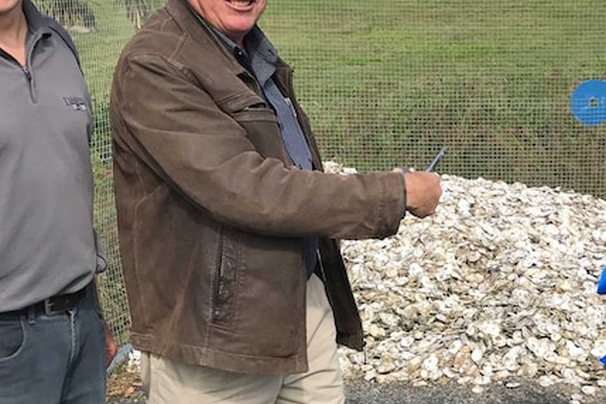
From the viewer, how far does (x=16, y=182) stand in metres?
2.14

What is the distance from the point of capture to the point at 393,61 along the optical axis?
9356 mm

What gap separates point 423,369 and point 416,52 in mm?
4922

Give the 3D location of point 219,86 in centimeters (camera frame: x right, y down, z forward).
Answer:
(-21, -29, 234)

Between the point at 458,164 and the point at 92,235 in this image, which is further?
the point at 458,164

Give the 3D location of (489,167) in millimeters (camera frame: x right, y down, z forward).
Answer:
(1818, -341, 8708)

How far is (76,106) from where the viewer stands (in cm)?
233

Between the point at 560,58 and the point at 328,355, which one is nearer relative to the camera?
the point at 328,355

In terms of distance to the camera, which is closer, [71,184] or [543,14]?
[71,184]

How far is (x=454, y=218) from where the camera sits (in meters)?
7.02

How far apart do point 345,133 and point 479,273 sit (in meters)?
3.06

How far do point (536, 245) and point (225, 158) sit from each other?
478 centimetres

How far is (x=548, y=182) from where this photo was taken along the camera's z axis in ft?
28.2

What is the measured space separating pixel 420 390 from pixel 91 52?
302cm

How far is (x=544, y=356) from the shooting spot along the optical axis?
17.3 ft

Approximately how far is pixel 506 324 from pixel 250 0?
3.64m

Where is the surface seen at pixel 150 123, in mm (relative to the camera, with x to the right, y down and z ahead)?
(-369, -191, 2291)

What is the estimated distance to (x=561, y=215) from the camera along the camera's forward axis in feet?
23.6

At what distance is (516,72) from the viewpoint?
928 cm

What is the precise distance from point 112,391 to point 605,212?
4.54 metres

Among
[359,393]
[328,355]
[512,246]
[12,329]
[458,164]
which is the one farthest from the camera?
[458,164]

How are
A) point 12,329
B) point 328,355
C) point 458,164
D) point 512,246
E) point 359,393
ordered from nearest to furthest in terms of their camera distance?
point 12,329
point 328,355
point 359,393
point 512,246
point 458,164

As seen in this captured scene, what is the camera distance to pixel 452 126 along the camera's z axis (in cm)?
893
